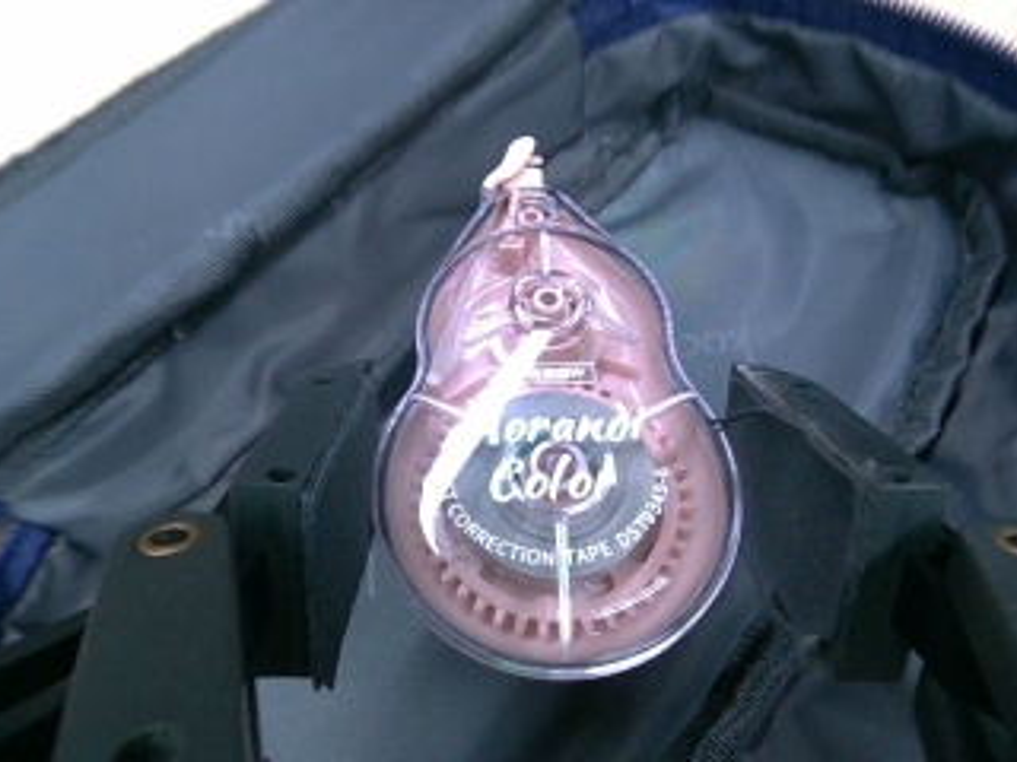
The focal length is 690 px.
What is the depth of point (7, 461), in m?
0.122
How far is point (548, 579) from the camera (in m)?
0.078
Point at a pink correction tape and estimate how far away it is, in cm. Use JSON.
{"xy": [557, 509], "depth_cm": 7.8}
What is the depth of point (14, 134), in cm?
20.0
